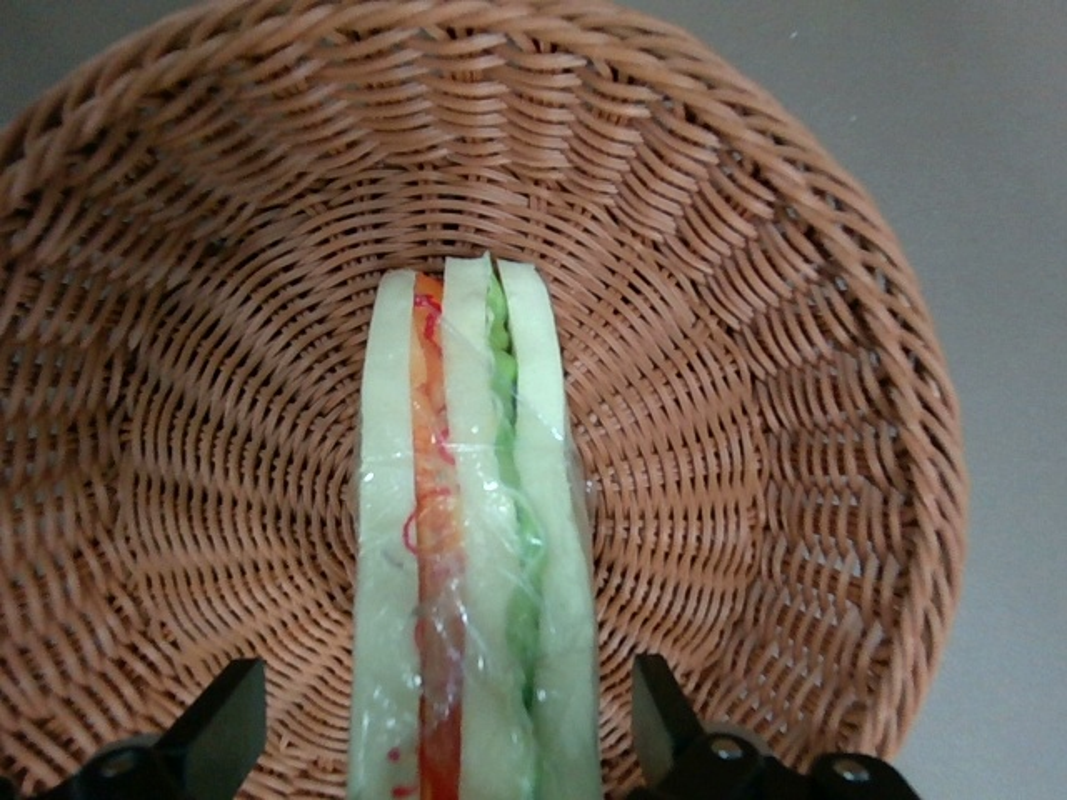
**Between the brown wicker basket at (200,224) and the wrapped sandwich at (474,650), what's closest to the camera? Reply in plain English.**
Comparing the brown wicker basket at (200,224) with the wrapped sandwich at (474,650), the nearer to the camera is the wrapped sandwich.

